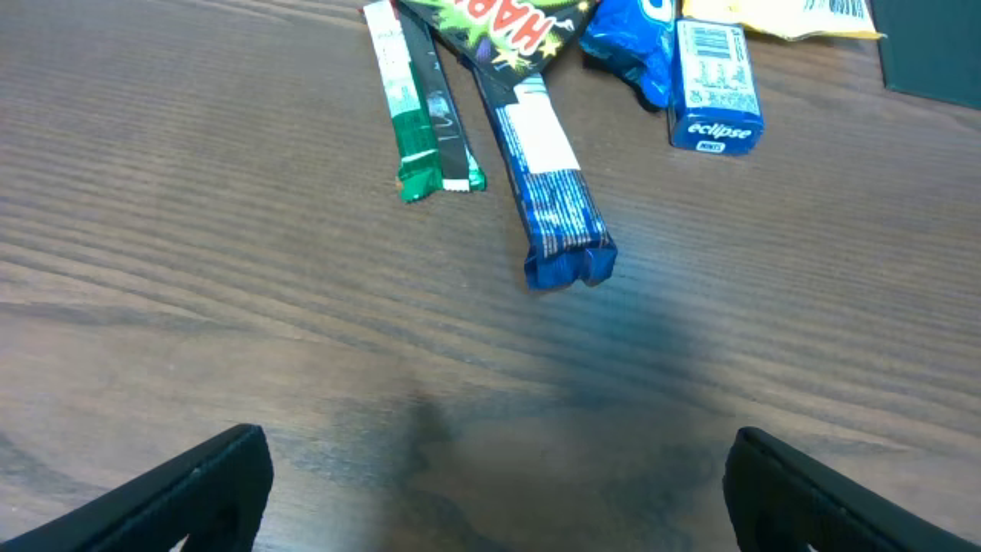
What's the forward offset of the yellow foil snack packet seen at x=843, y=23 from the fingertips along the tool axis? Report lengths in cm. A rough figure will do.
24 cm.
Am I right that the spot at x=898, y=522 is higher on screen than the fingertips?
No.
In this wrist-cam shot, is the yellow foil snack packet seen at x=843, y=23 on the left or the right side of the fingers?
Right.
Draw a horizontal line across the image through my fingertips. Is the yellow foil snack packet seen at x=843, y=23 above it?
Yes.
